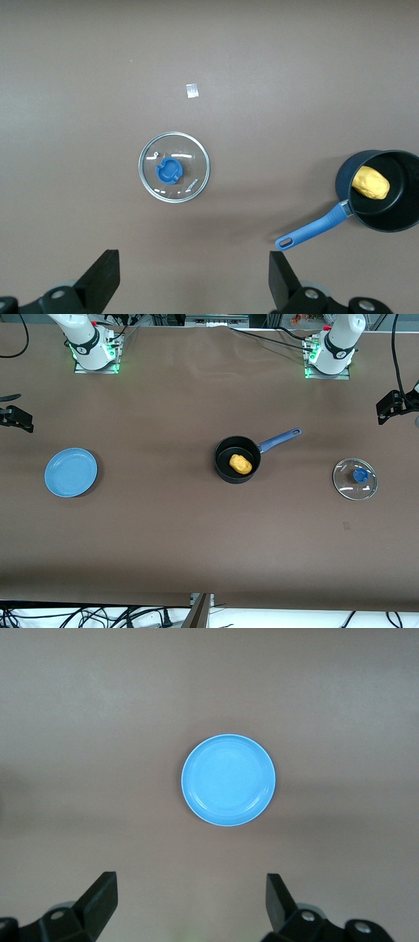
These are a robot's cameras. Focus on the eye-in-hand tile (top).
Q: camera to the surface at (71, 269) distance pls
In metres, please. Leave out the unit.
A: 0.667
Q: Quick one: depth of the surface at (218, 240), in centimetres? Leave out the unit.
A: 62.9
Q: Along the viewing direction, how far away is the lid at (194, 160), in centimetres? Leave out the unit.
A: 60.9
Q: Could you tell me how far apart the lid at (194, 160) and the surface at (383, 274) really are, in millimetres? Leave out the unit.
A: 535
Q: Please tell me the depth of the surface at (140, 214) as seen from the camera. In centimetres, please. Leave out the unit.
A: 63.5
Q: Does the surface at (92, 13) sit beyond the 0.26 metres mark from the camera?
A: Yes.
